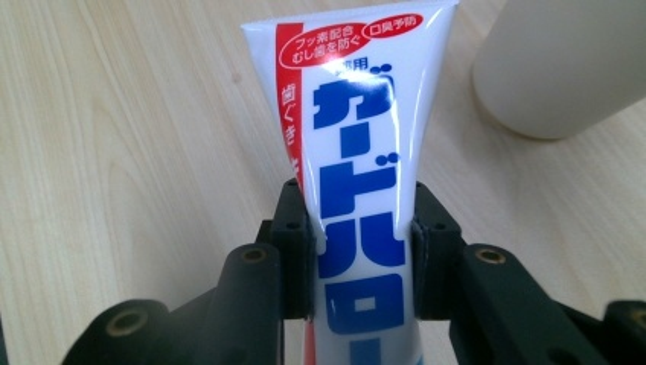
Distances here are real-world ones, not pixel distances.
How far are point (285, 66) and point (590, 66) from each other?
110mm

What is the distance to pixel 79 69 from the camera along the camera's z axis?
7.88 inches

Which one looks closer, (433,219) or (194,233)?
(433,219)

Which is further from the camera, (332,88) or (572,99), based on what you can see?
(572,99)

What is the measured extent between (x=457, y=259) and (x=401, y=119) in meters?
0.04

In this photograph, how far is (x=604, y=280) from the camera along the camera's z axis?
15.1 cm

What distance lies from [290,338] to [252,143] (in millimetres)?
99

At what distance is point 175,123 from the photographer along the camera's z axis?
7.30 inches

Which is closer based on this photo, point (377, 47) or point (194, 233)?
point (377, 47)

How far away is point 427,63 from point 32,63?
0.796 ft

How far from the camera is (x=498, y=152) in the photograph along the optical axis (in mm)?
172

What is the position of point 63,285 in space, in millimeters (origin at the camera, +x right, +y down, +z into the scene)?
(-126, 50, 159)

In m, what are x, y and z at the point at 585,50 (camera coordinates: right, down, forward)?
(0.090, -0.045, 0.113)

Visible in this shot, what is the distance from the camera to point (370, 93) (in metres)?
0.08

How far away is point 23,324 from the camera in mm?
155

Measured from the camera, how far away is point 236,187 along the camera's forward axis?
17.2 cm

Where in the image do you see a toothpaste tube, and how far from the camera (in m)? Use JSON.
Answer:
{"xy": [358, 152], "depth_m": 0.081}

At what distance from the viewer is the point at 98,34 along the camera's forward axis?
20.8cm
